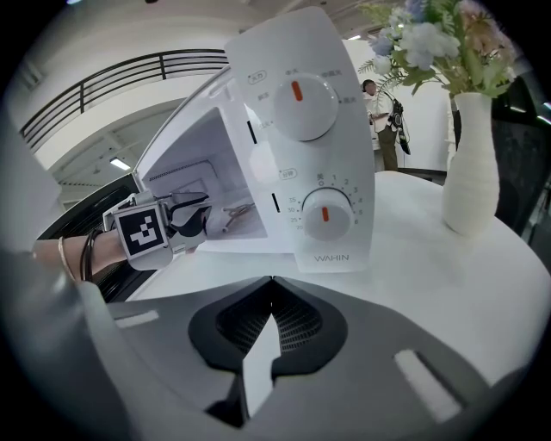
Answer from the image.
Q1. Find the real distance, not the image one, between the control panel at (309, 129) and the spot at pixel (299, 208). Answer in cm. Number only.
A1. 6.0

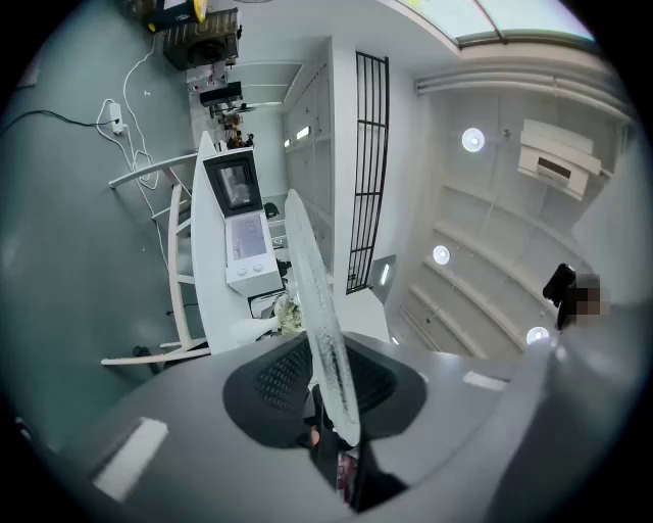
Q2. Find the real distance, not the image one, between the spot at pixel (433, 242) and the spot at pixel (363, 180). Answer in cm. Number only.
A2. 314.3

